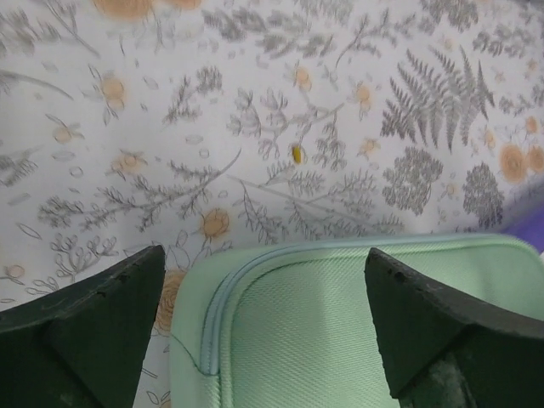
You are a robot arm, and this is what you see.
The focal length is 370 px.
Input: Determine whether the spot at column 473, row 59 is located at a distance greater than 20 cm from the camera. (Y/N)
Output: Y.
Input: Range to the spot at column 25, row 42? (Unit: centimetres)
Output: About 21.1 cm.
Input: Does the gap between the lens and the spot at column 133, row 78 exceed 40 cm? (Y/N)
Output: N.
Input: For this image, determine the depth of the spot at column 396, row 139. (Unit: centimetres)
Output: About 31.7 cm.
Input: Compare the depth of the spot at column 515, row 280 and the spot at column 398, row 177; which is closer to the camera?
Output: The spot at column 515, row 280.
